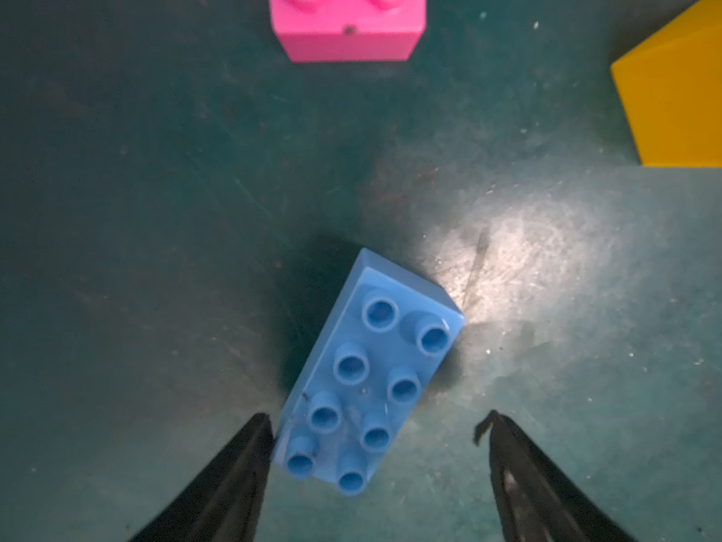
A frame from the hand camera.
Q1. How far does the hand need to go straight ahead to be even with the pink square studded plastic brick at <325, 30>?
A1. 16mm

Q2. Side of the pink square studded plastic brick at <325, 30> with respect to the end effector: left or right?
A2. left

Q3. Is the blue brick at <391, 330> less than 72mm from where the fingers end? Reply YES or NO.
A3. YES

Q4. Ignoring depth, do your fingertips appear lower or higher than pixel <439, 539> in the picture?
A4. higher

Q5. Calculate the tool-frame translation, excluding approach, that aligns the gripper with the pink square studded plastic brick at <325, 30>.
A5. 12mm to the left / 100mm up

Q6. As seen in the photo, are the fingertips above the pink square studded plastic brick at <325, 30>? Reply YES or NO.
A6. NO

